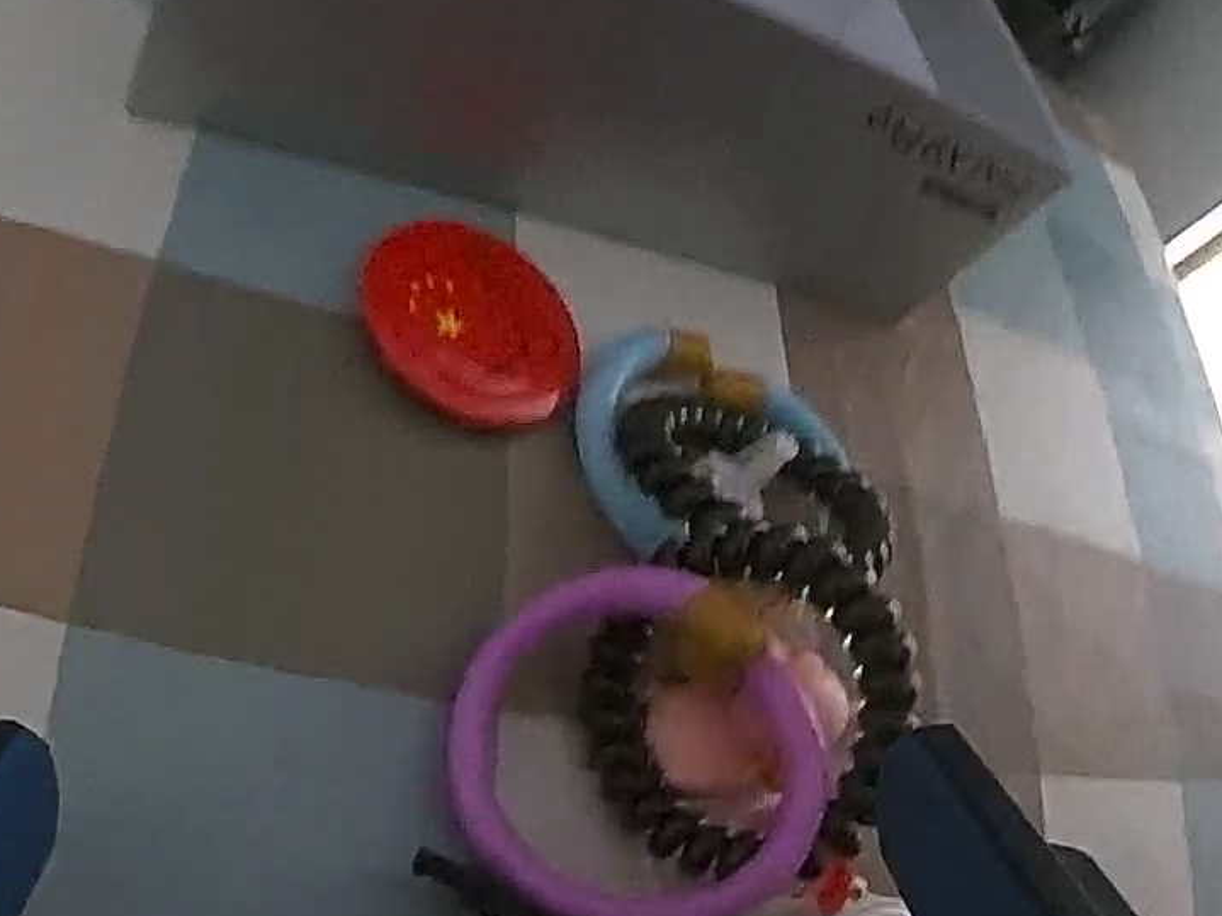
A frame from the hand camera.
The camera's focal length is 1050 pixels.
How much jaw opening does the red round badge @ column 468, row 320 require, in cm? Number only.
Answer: 4.1
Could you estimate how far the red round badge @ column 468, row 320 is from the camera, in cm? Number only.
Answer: 17.4
